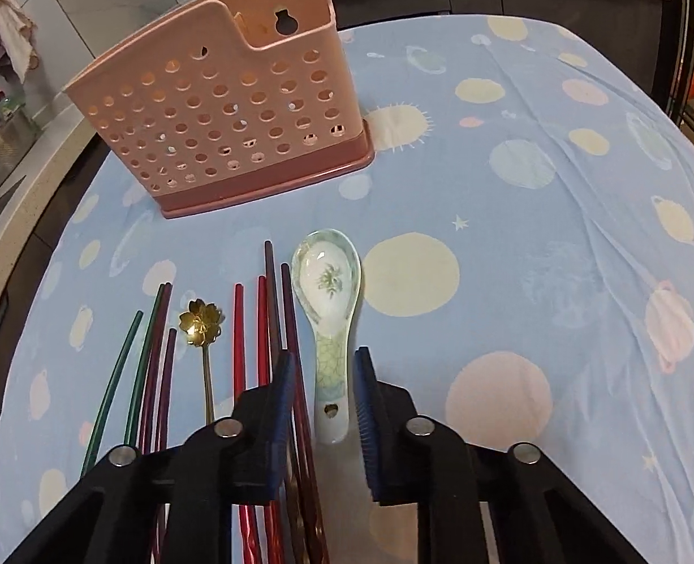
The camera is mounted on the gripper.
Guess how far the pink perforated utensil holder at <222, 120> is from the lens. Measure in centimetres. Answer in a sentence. The pink perforated utensil holder at <222, 120> has a depth from the camera of 19.2cm.
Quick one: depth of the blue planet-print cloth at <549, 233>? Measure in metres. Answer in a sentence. Seen from the camera, the blue planet-print cloth at <549, 233> lies at a depth of 0.173m.
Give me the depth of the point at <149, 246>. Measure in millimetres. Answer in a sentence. The depth of the point at <149, 246> is 253mm.
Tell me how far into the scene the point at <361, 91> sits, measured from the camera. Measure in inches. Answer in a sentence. The point at <361, 91> appears at a camera distance of 11.6in.
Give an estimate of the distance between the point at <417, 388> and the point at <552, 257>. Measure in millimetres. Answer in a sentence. In the real scene, the point at <417, 388> and the point at <552, 257> are separated by 100mm, point to point.
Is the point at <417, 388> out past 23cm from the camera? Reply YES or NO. NO
